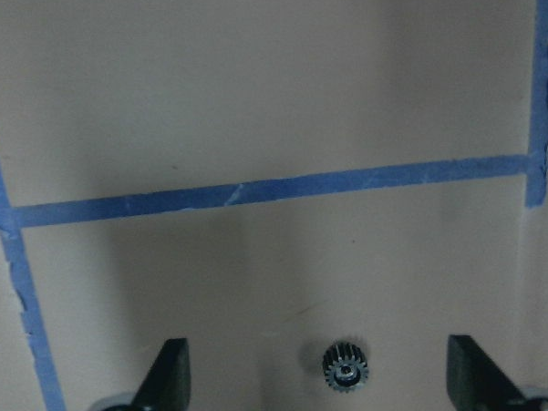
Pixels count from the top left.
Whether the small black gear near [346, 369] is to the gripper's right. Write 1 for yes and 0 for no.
1

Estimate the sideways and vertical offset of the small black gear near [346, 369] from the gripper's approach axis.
right 1.9 cm and down 3.6 cm

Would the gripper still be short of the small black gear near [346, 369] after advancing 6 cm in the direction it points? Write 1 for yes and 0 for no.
0

